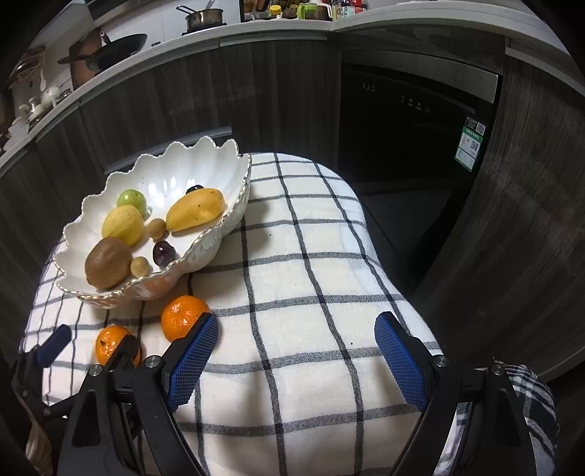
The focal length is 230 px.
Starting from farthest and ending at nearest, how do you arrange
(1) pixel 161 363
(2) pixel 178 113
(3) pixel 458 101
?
1. (2) pixel 178 113
2. (3) pixel 458 101
3. (1) pixel 161 363

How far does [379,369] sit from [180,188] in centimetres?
35.3

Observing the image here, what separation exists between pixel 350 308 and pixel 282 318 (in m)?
0.059

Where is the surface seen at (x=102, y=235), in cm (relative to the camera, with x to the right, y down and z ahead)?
(-24.2, -2.1, 20.4)

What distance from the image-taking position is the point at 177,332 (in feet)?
0.478

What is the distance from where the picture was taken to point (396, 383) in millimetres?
140

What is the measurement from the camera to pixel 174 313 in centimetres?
15.3

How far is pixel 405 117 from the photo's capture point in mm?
386

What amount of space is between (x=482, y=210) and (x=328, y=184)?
255mm

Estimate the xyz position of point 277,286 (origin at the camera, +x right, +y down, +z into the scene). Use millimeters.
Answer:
(-17, 31, 207)

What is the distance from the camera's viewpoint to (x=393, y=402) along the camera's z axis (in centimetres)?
13.0

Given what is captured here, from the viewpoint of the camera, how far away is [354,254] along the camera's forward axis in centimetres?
22.9

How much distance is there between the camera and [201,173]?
307 millimetres

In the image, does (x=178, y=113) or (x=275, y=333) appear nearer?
(x=275, y=333)

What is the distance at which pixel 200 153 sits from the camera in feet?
0.989

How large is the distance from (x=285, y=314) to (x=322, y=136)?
0.805m

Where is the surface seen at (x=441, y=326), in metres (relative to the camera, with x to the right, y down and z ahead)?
(0.326, 0.166, 0.411)

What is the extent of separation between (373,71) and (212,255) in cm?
58.9

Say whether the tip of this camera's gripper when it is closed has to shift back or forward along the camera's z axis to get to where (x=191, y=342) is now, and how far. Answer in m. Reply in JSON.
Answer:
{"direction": "back", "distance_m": 0.045}

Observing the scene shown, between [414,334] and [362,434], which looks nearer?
[362,434]

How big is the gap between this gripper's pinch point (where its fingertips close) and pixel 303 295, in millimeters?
70

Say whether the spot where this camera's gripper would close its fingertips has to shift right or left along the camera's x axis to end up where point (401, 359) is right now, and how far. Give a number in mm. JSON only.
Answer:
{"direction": "right", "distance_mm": 43}

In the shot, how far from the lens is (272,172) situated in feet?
1.126

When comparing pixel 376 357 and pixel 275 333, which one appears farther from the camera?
pixel 275 333

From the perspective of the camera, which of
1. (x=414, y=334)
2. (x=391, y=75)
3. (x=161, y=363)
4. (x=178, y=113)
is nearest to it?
(x=161, y=363)

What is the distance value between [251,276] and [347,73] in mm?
718

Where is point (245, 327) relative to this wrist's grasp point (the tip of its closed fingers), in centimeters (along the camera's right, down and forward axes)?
(-4.4, 2.7, 5.2)
